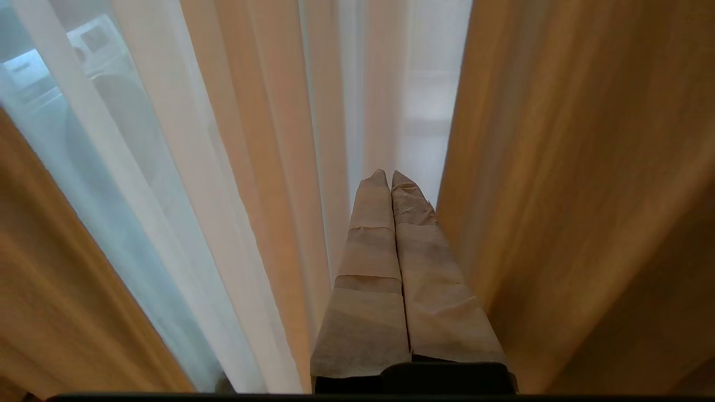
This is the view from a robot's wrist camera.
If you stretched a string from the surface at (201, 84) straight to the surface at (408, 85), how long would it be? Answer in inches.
Around 12.0 in.
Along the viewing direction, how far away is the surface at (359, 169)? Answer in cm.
Somewhere near 64.2 cm.
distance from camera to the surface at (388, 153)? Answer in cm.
It's 63.3 cm away.
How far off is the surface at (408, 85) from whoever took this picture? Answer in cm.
Maybe 55.6 cm.
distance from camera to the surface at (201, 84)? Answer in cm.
The depth is 51.6 cm.
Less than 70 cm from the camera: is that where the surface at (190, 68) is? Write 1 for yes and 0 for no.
1
